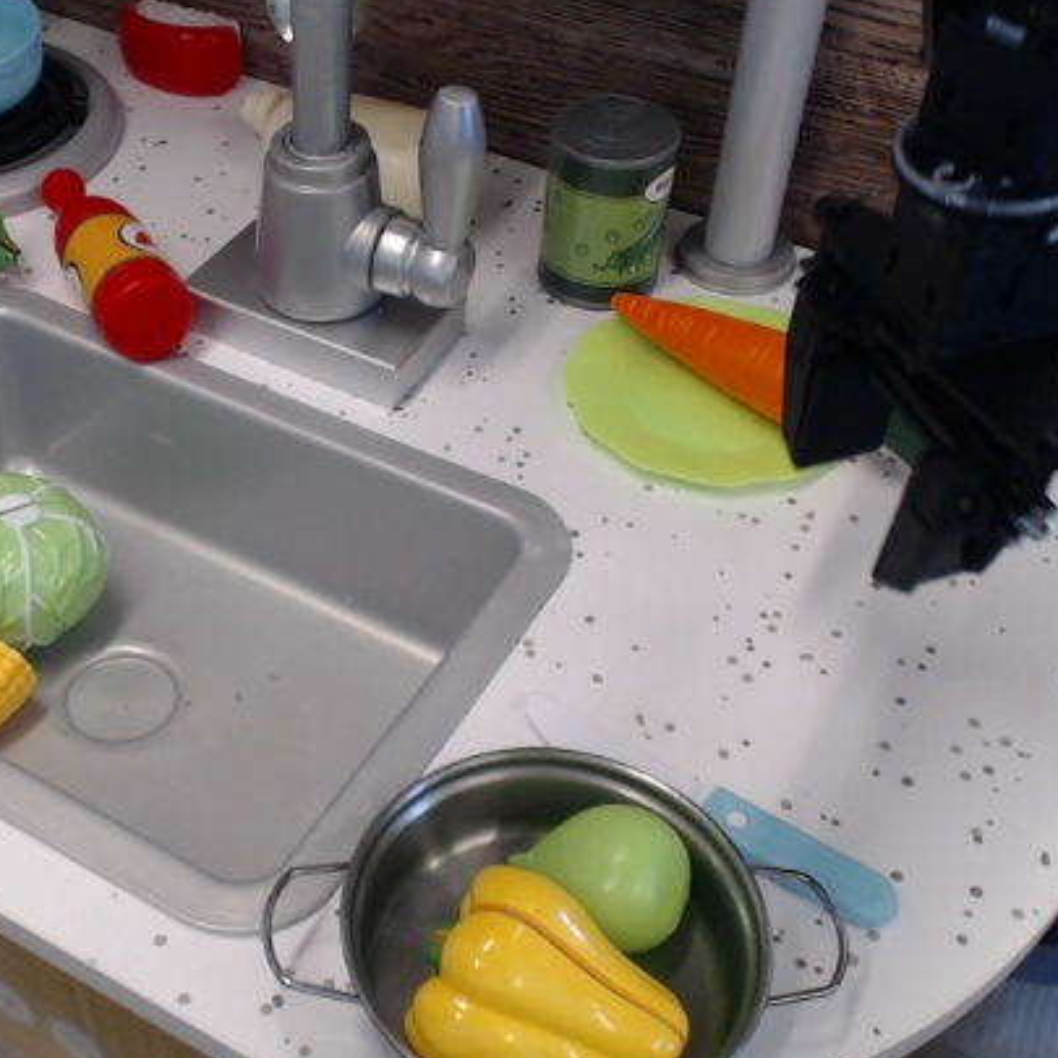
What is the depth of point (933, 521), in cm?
37.0
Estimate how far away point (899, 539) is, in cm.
38.8
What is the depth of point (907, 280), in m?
0.363
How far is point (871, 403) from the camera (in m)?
0.427
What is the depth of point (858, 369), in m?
0.420
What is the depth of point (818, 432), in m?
0.429
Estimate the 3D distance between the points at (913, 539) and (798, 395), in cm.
5.7
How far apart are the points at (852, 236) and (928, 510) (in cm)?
7.3
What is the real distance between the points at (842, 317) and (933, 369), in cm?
4.4
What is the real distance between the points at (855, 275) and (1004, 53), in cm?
8.0
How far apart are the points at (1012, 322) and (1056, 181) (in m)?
0.038
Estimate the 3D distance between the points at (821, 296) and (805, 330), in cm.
1.0
